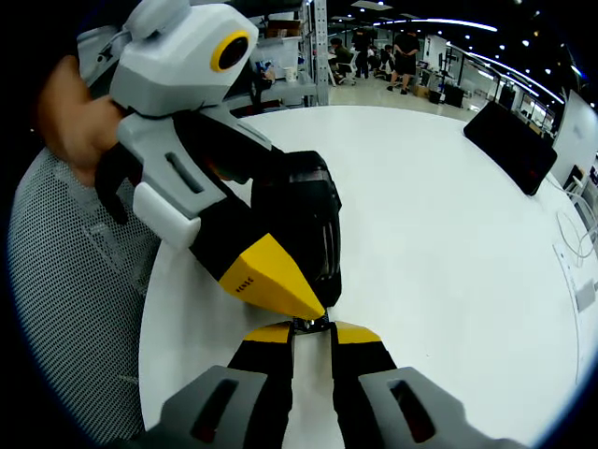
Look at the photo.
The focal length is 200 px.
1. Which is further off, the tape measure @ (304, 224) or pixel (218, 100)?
pixel (218, 100)
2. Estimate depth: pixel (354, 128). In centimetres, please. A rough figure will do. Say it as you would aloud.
thirty-one centimetres
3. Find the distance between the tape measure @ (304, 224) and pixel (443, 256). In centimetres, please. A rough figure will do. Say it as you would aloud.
fourteen centimetres
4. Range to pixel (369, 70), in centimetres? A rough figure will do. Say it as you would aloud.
three hundred seventy-two centimetres
